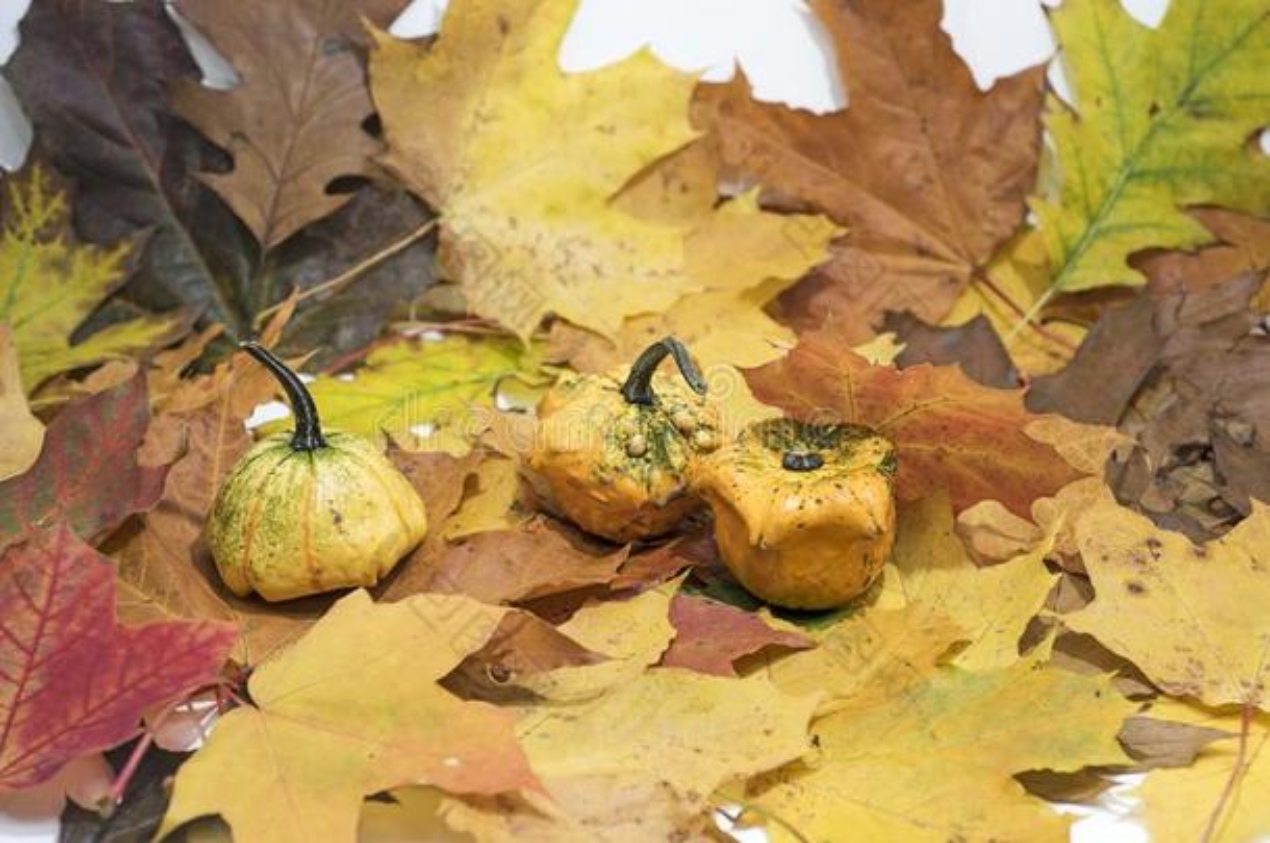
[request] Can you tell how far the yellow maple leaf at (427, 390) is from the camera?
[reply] Approximately 100.2 cm.
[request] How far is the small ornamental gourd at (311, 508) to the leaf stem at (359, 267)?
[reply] Approximately 21.2 cm.
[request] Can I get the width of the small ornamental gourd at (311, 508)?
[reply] Approximately 7.2 cm.
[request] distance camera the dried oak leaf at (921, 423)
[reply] Approximately 88.3 cm.
